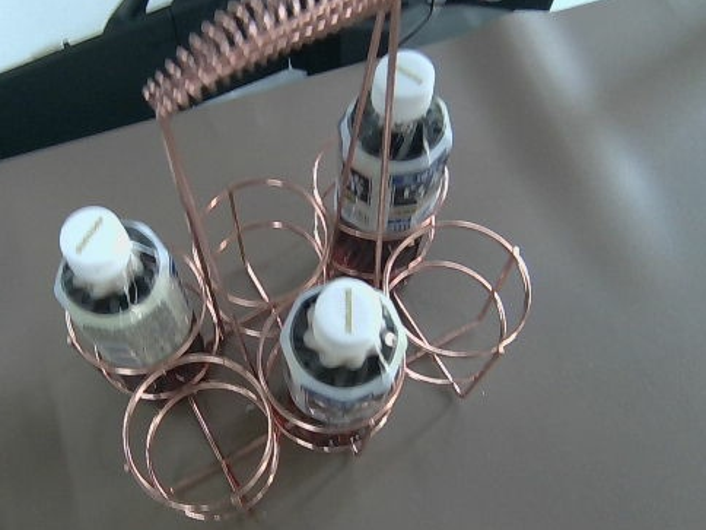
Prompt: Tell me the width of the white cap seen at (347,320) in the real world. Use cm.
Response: 3.3 cm.

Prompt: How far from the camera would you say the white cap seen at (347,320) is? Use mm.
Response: 311 mm.

